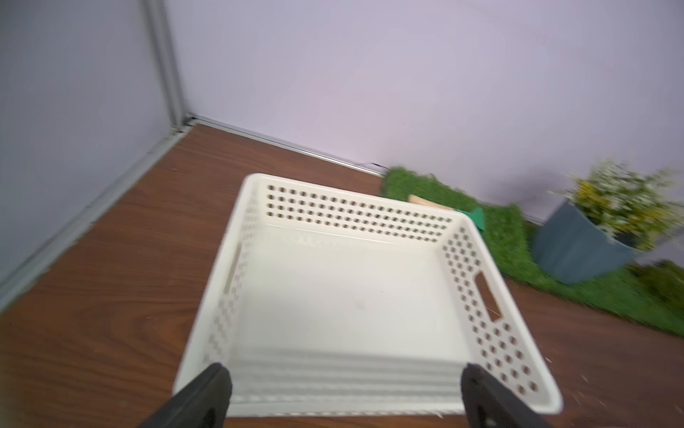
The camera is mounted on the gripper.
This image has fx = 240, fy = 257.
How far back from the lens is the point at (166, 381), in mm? 226mm from the camera.
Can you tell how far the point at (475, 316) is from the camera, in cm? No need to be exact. The camera is 33cm from the point at (475, 316).
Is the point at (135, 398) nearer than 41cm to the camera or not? yes
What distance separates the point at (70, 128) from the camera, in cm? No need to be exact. I'd say 31cm.
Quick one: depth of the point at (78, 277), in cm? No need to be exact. I'd say 26cm.
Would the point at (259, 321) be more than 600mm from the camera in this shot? no
